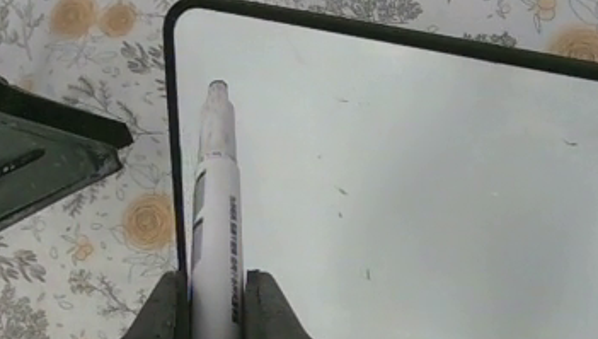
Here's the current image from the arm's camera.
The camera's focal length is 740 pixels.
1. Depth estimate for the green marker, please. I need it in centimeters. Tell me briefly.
I can't tell, because I don't see any green marker.
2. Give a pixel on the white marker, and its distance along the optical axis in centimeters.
(215, 210), 14.6 cm
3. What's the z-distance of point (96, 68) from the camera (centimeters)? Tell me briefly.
Close to 53.7 cm.
